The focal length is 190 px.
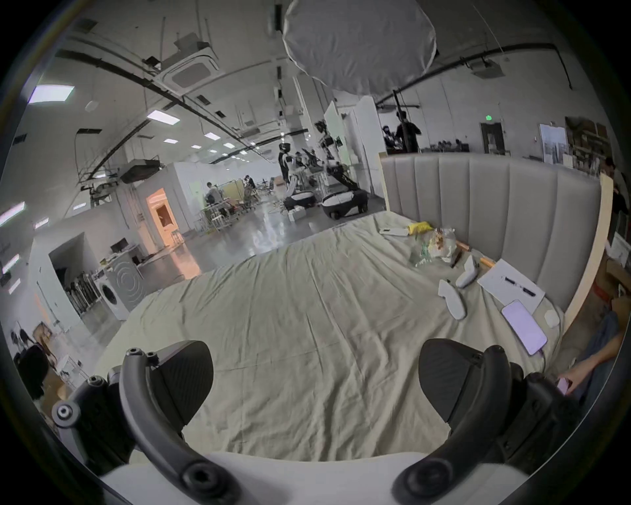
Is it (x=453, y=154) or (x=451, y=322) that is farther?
(x=453, y=154)

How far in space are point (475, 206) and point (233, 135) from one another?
26.177ft

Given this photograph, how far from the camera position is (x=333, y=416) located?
266 mm

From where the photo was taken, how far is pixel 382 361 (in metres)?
0.350

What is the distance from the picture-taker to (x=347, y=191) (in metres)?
2.779

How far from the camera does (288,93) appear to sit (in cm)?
516.4

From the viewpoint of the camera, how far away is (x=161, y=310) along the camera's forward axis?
78.0 centimetres

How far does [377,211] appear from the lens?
2.665 meters

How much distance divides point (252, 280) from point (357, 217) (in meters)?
2.153

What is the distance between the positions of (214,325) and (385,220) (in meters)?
0.987

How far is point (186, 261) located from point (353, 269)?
4020mm

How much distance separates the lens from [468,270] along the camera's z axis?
1.476 feet

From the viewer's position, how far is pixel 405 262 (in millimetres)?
625

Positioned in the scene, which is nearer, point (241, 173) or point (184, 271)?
point (184, 271)

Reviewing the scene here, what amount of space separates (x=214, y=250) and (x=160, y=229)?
14.635 feet

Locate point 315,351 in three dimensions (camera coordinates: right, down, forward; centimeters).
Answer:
(-0.1, 24.6, 42.1)

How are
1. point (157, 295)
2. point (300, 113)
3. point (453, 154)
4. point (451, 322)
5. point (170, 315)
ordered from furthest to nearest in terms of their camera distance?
point (300, 113), point (157, 295), point (170, 315), point (453, 154), point (451, 322)

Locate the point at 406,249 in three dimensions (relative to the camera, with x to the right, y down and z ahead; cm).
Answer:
(36.3, -1.5, 69.3)

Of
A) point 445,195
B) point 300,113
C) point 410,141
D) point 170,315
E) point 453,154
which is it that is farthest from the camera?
point 300,113

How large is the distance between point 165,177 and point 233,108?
3.752 metres

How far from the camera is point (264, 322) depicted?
0.563 meters

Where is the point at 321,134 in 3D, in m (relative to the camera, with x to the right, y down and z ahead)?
(0.090, -1.780, 2.465)
